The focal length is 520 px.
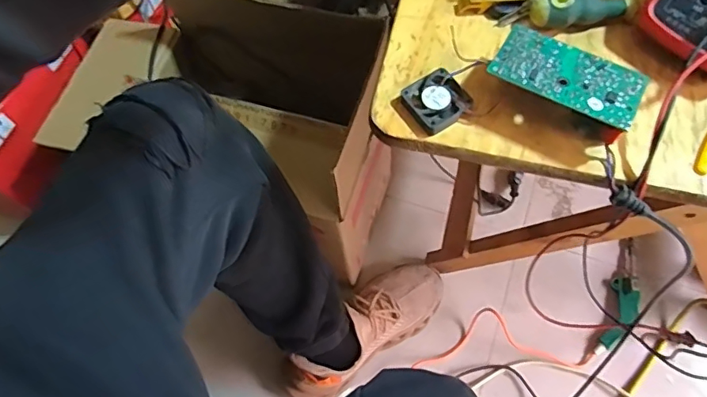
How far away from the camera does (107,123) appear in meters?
0.467

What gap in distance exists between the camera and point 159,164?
447 millimetres

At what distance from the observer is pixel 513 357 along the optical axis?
814 mm

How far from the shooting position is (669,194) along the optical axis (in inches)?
13.84

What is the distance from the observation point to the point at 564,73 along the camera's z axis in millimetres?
352

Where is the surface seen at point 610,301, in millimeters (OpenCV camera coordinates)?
(431, 173, 848)

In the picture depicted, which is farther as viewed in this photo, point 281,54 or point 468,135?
point 281,54

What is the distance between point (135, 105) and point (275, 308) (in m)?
0.291

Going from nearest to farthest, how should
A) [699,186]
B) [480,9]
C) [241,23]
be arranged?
[699,186], [480,9], [241,23]

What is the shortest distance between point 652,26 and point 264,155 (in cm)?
37.2

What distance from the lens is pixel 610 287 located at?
2.822 ft

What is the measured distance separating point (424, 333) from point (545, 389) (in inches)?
8.13

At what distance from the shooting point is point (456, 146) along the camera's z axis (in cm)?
37.1

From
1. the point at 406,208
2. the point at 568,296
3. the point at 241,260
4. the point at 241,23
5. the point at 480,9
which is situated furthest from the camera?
the point at 406,208

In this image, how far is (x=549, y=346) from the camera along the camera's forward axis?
816 mm

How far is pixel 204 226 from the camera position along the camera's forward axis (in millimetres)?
482

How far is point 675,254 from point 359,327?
1.767 feet

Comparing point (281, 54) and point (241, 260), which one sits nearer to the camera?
point (241, 260)

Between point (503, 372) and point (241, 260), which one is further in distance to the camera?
point (503, 372)

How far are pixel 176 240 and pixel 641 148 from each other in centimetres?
37.0

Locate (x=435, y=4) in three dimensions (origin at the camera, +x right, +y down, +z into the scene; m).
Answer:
(0.067, -0.157, 0.428)

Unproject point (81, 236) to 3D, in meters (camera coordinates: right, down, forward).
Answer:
(-0.201, 0.029, 0.402)

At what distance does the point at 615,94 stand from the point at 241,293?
0.444 m
